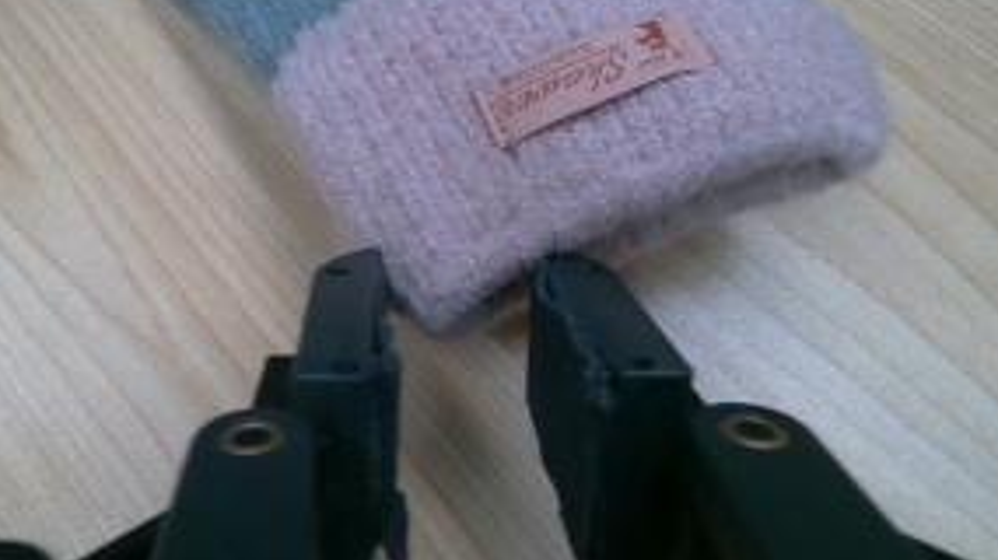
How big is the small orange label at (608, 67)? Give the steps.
Actual span ≈ 3.2 cm
Endpoints: (484, 118), (692, 33)
Apparent span = sqrt((692 - 484)^2 + (118 - 33)^2) = 225 px
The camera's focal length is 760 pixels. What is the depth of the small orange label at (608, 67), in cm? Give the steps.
Distance = focal length * actual span / apparent span = 760 * 3.2 / 225 = 10.8 cm
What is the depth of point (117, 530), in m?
0.119
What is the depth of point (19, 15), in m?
0.151
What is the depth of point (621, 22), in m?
0.111
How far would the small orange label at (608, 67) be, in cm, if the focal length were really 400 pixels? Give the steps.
Distance = focal length * actual span / apparent span = 400 * 3.2 / 225 = 5.7 cm
